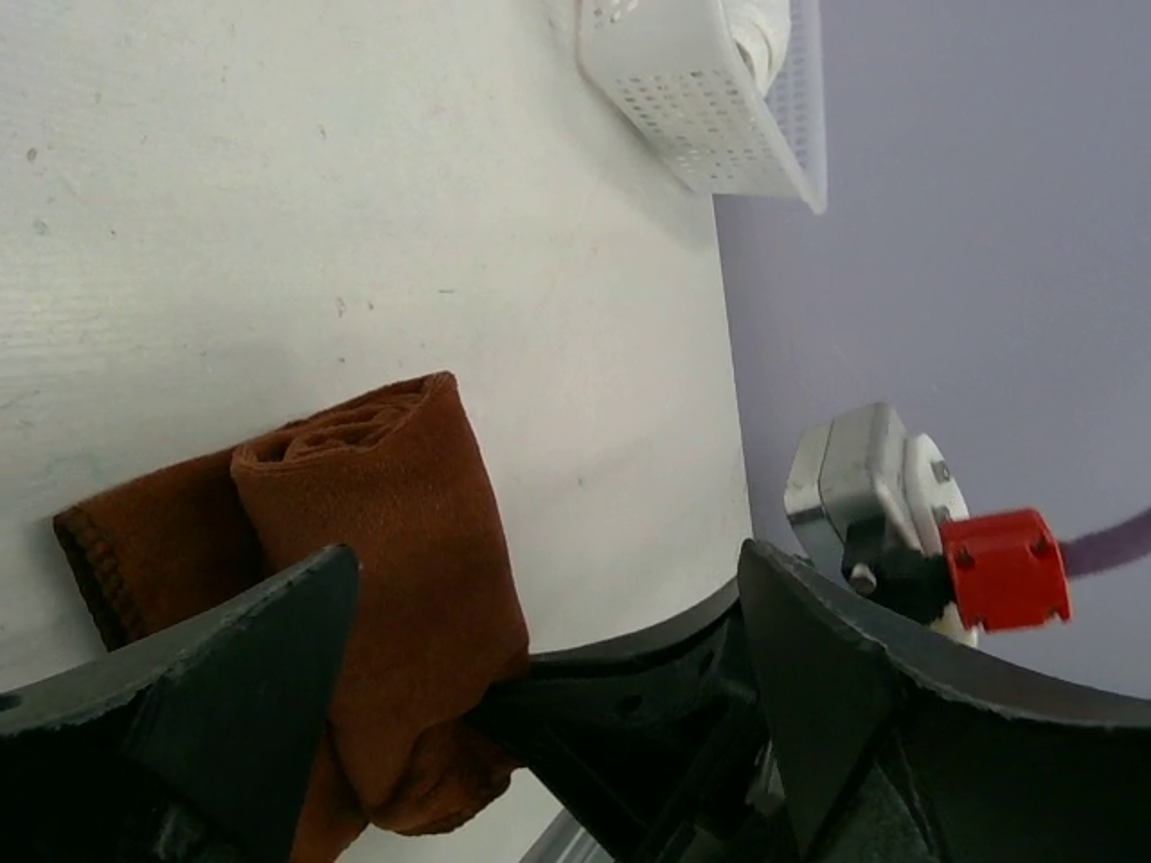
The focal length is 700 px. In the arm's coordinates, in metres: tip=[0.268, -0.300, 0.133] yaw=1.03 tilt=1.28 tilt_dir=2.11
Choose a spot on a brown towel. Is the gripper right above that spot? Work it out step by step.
Brown towel: pixel (382, 475)
Going straight down, the gripper lands at: (228, 551)
Offset right in the picture ≈ 0.013 m
Offset up in the picture ≈ 0.022 m
Picture right, in the arm's axes = (cos(yaw), sin(yaw)) = (cos(1.03), sin(1.03)) = (0.515, 0.857)
Picture up, in the arm's axes = (-sin(yaw), cos(yaw)) = (-0.857, 0.515)
Move = offset right * picture right + offset up * picture up = 0.013 * (0.515, 0.857) + 0.022 * (-0.857, 0.515) = (-0.012, 0.022) m
New position = tip + move = (0.268, -0.300) + (-0.012, 0.022) = (0.256, -0.278) m
Distance to move = sqrt((-0.012)^2 + 0.022^2) = 0.025 m
Lined up (within 0.02 m)? 0.025 >= 0.02, so no
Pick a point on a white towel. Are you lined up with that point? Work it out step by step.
White towel: pixel (758, 31)
Going straight down, the gripper lands at: (228, 551)
Offset right in the picture ≈ 0.259 m
Offset up in the picture ≈ 0.321 m
Picture right, in the arm's axes = (cos(yaw), sin(yaw)) = (cos(1.03), sin(1.03)) = (0.515, 0.857)
Picture up, in the arm's axes = (-sin(yaw), cos(yaw)) = (-0.857, 0.515)
Move = offset right * picture right + offset up * picture up = 0.259 * (0.515, 0.857) + 0.321 * (-0.857, 0.515) = (-0.142, 0.387) m
New position = tip + move = (0.268, -0.300) + (-0.142, 0.387) = (0.126, 0.087) m
Distance to move = sqrt((-0.142)^2 + 0.387^2) = 0.412 m
Lined up (within 0.02 m)? 0.412 >= 0.02, so no
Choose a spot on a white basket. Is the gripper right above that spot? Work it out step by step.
White basket: pixel (666, 62)
Going straight down, the gripper lands at: (228, 551)
Offset right in the picture ≈ 0.205 m
Offset up in the picture ≈ 0.278 m
Picture right, in the arm's axes = (cos(yaw), sin(yaw)) = (cos(1.03), sin(1.03)) = (0.515, 0.857)
Picture up, in the arm's axes = (-sin(yaw), cos(yaw)) = (-0.857, 0.515)
Move = offset right * picture right + offset up * picture up = 0.205 * (0.515, 0.857) + 0.278 * (-0.857, 0.515) = (-0.133, 0.319) m
New position = tip + move = (0.268, -0.300) + (-0.133, 0.319) = (0.135, 0.019) m
Distance to move = sqrt((-0.133)^2 + 0.319^2) = 0.346 m
Lined up (within 0.02 m)? 0.346 >= 0.02, so no
